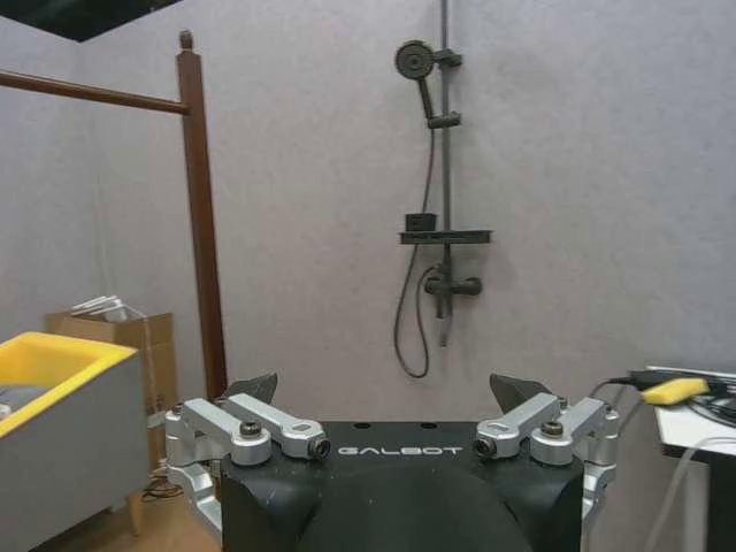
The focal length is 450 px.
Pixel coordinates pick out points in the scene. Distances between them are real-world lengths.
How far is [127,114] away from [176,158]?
290 mm

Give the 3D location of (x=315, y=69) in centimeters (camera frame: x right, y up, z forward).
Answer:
(-17.9, 77.4, 165.4)

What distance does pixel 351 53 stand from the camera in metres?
1.575

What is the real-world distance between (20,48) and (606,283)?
2.502 m

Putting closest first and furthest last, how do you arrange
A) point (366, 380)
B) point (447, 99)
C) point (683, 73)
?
point (683, 73)
point (447, 99)
point (366, 380)

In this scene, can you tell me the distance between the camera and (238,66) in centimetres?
183.0

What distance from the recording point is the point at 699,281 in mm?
1163

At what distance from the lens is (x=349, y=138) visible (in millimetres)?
1618

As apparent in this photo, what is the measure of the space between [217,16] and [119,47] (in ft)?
2.226

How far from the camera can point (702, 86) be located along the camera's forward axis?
1115mm

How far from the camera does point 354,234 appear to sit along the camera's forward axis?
165.1cm

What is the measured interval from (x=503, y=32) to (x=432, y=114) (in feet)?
0.996

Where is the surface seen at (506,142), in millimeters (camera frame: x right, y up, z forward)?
(428, 415, 1356)

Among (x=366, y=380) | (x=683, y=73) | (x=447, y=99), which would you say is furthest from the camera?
(x=366, y=380)

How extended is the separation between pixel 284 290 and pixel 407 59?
3.229 ft

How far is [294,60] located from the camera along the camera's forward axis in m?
1.693

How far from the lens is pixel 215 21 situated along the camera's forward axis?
1.866 metres

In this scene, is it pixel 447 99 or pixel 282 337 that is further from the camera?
pixel 282 337

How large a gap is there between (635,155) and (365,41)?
936mm

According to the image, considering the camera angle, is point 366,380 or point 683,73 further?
point 366,380

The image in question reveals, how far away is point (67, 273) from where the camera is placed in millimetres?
2074

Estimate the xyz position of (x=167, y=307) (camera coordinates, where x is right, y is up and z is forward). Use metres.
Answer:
(-1.039, -0.147, 2.374)

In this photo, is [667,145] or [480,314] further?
[480,314]
